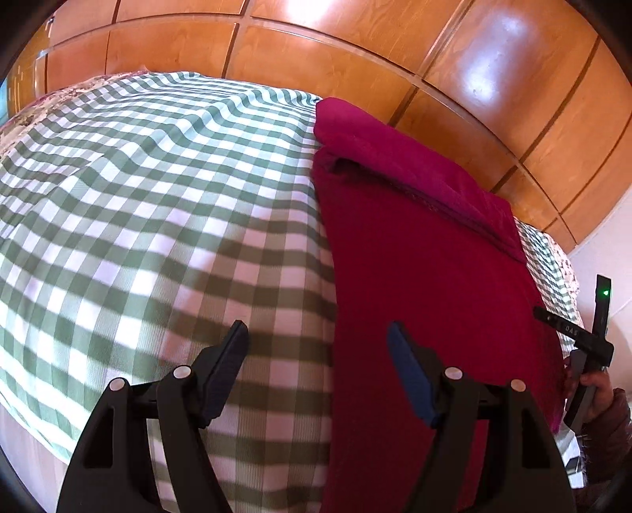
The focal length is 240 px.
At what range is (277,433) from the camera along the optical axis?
9.4cm

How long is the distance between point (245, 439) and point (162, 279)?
9.4 centimetres

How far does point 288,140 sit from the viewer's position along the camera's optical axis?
0.25 meters

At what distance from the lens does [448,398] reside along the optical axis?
63mm

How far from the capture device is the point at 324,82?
407 millimetres

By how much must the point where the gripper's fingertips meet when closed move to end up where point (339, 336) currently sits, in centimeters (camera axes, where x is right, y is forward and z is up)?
(1.3, 0.6, -0.7)

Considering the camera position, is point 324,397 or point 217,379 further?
point 324,397

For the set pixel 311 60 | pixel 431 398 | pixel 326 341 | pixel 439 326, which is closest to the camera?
pixel 431 398

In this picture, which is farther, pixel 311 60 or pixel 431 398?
pixel 311 60

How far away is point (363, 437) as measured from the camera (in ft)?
0.33

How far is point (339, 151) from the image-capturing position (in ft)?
0.73

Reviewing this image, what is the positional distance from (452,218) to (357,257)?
0.583 feet

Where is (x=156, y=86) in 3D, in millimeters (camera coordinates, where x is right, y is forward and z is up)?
(-276, 263, 306)

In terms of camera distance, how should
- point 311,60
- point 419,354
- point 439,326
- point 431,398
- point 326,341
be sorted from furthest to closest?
point 311,60
point 439,326
point 326,341
point 419,354
point 431,398

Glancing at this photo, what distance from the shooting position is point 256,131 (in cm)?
24.5

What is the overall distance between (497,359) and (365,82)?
529 millimetres

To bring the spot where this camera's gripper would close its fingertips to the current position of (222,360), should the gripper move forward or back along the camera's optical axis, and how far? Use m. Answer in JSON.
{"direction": "back", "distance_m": 0.049}

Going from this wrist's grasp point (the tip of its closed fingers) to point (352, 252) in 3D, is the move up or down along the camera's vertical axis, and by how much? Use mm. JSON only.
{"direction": "up", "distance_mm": 44}

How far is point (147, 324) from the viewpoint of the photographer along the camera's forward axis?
9.8cm

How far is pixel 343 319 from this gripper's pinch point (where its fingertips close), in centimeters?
2.2

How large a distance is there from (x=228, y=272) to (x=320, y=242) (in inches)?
2.82

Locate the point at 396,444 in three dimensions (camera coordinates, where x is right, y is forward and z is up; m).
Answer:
(0.045, 0.103, -0.101)

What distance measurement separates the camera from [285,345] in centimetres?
12.2

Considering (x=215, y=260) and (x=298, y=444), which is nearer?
(x=298, y=444)

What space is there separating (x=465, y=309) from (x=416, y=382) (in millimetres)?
150

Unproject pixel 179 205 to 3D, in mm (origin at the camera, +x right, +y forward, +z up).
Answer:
(-100, 153, 43)

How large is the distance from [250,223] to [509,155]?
69.9cm
